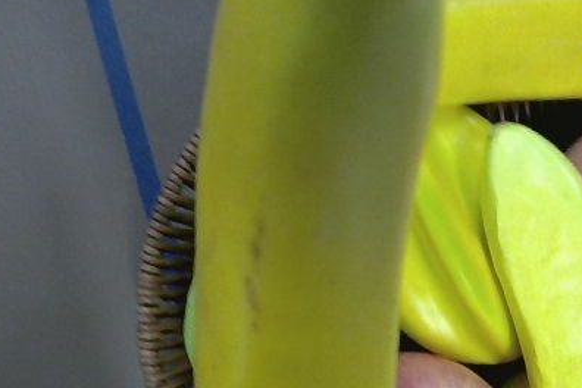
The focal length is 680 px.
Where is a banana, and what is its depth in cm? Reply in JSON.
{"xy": [322, 80], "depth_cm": 12.5}
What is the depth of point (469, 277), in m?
0.235
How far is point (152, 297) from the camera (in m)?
0.277
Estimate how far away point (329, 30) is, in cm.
12.4
